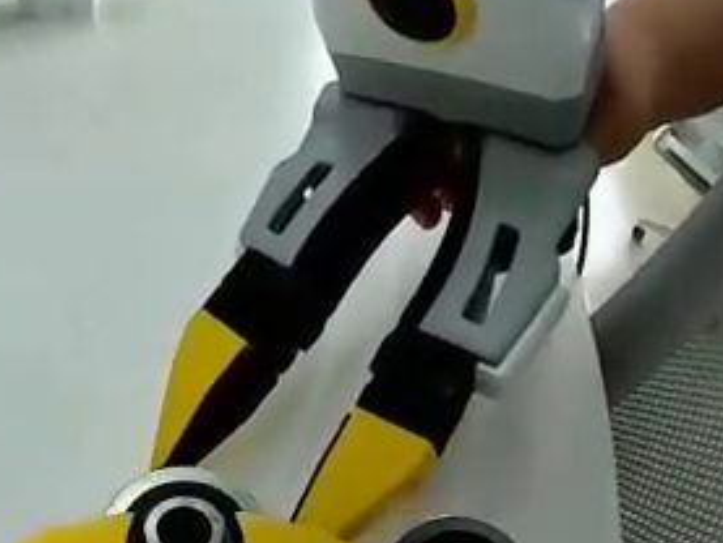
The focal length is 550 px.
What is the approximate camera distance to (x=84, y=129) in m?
0.33

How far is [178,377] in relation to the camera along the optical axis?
0.14 m

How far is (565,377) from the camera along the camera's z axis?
0.725ft

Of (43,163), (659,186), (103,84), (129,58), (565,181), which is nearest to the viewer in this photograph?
(565,181)

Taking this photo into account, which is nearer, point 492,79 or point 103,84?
point 492,79

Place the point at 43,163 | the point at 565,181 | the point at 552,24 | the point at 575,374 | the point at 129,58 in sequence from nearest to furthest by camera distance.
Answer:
the point at 552,24, the point at 565,181, the point at 575,374, the point at 43,163, the point at 129,58

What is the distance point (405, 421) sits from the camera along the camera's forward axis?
129mm

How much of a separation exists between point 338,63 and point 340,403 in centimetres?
11.1

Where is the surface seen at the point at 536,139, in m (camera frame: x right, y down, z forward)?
(0.050, -0.035, 0.146)

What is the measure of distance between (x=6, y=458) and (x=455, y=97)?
171 mm

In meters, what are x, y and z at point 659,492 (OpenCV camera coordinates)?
(0.117, 0.079, 0.175)

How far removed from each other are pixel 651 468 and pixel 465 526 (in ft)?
0.32

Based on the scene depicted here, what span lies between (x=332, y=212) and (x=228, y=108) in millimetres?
272

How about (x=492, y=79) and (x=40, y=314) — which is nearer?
(x=492, y=79)

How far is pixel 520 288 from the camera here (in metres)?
0.14

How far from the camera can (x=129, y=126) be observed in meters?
0.34

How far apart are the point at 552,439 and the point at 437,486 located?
5.3 centimetres

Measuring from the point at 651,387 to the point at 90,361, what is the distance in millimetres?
232

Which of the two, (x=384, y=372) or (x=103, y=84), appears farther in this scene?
(x=103, y=84)

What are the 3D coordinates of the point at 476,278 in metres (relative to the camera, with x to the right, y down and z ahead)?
(0.029, 0.002, 0.139)

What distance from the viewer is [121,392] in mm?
170

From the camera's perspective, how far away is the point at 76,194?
0.26 m

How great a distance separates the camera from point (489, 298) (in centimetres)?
13.8
